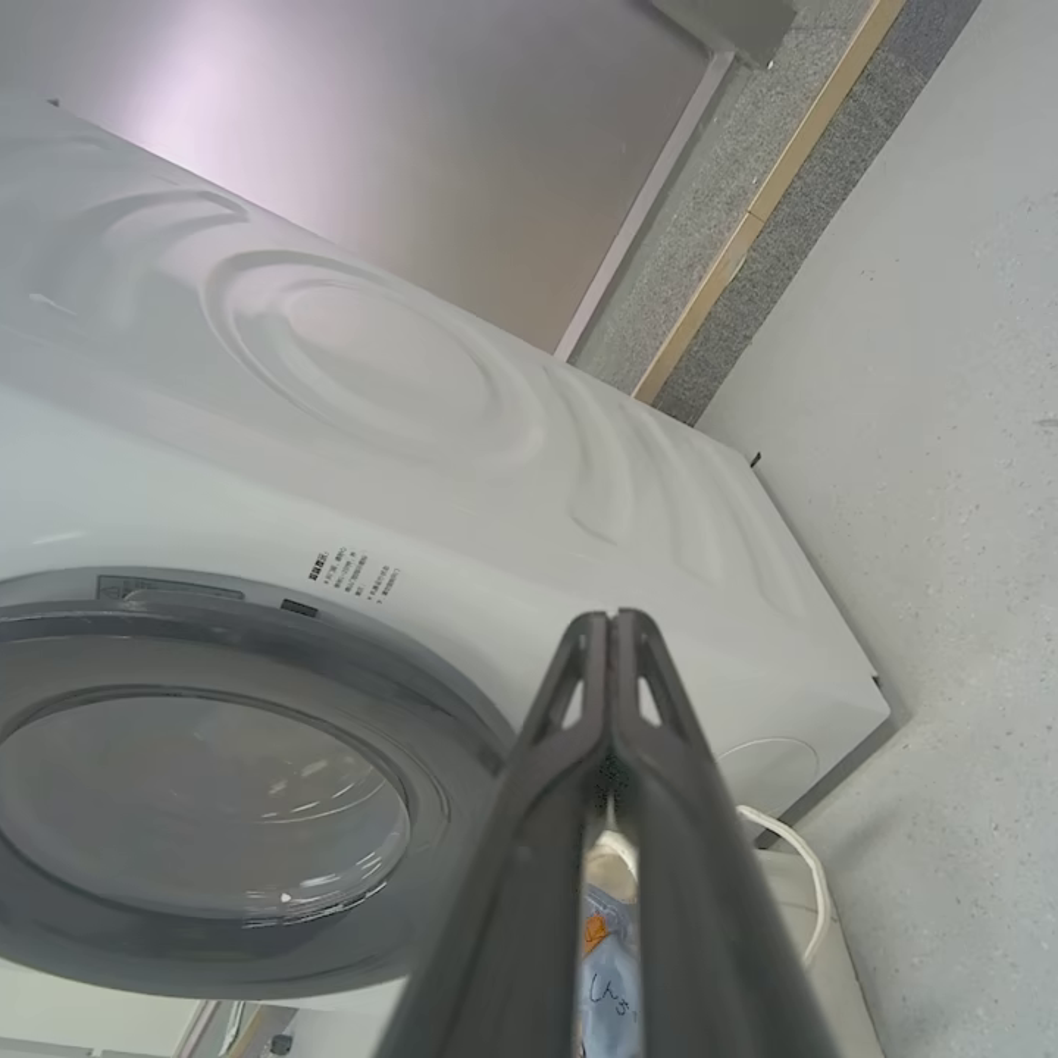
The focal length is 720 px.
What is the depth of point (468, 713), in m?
0.469
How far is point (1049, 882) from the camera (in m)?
0.467
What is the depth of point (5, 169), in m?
0.504
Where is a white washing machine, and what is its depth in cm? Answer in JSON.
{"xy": [163, 519], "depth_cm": 39.9}
